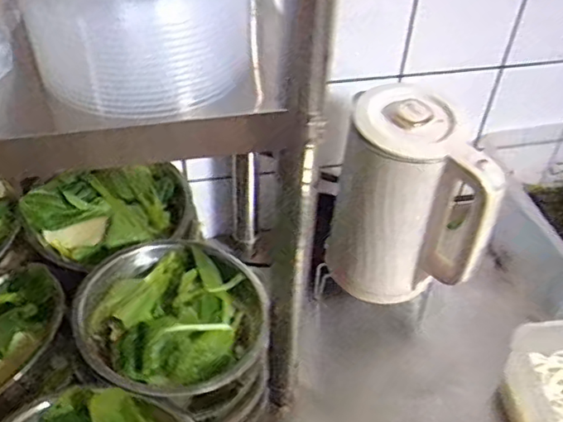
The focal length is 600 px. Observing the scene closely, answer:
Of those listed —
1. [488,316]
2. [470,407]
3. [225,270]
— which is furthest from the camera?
[488,316]

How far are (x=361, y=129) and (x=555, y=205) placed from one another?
1.541ft

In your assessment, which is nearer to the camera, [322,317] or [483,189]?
[483,189]

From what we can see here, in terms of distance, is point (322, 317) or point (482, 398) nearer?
point (482, 398)

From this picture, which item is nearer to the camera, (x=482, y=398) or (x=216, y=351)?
(x=216, y=351)

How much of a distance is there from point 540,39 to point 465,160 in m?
0.485

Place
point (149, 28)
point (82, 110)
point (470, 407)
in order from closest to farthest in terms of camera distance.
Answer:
point (149, 28), point (82, 110), point (470, 407)

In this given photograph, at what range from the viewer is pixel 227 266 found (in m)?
0.677

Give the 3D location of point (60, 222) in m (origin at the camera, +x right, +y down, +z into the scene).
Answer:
(-0.261, 0.014, 0.710)

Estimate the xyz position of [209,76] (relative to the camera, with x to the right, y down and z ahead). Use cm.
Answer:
(-5.4, -10.1, 45.3)

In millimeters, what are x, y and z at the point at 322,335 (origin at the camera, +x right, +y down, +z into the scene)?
(56, 169, 817)

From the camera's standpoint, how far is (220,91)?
18.35 inches

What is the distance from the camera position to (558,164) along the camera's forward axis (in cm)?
95.3

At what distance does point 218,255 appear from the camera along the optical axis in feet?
2.229

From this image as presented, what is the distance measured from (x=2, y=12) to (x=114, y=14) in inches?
6.14

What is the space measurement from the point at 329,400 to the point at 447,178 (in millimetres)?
323

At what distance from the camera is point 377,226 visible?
2.326 feet

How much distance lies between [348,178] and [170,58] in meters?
0.301

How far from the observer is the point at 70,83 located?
43.3 centimetres

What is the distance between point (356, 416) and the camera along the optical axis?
74.3cm

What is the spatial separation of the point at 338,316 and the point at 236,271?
0.743 feet

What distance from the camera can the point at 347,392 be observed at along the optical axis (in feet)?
2.515

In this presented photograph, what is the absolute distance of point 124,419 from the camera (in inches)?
19.94
